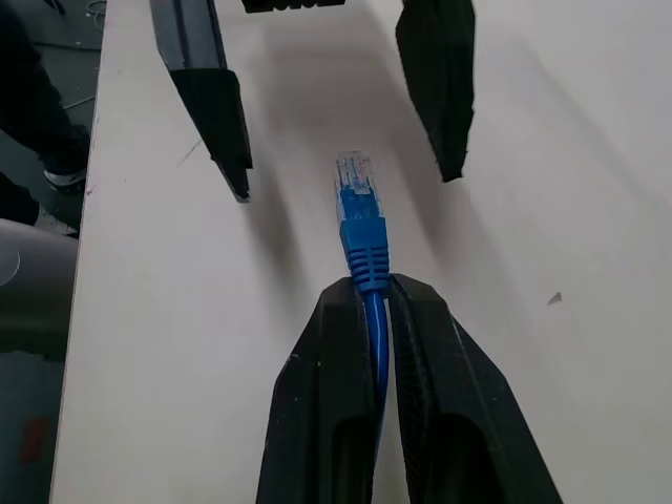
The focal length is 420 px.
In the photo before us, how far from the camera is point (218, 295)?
5.67 inches

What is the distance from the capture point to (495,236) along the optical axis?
16.0 centimetres

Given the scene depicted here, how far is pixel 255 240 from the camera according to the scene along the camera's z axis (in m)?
0.155

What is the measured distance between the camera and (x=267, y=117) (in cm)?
18.5

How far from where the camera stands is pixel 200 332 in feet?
0.451

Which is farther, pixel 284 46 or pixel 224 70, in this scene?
pixel 284 46

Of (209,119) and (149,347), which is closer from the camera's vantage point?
(209,119)

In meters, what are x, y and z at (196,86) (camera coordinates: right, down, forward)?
(-0.033, -0.041, 0.101)

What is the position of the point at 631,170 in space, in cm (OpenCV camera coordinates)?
(13.4, -3.6, 18.2)

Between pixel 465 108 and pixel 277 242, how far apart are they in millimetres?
79

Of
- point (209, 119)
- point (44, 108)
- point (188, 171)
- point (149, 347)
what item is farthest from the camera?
point (44, 108)

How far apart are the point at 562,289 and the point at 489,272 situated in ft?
0.089

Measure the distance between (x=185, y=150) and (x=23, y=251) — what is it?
218mm

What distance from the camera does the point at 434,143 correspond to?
0.417ft

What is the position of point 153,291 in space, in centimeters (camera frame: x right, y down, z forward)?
(-6.2, 1.4, 14.4)

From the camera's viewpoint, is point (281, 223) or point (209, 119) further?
point (281, 223)

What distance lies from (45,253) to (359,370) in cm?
34.4

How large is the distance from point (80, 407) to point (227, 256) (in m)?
0.066

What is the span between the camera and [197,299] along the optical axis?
143mm

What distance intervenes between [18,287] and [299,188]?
25.6 centimetres

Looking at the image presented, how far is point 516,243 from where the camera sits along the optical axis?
0.160 metres

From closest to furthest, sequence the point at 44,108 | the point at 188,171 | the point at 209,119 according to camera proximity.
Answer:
the point at 209,119 < the point at 188,171 < the point at 44,108

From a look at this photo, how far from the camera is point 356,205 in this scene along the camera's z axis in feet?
0.350
